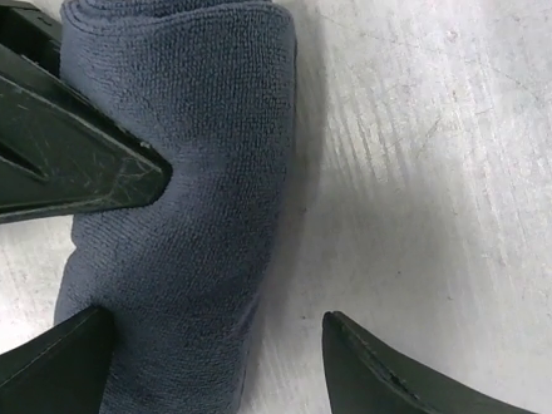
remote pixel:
not in this picture
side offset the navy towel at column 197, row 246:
left by 0.4cm
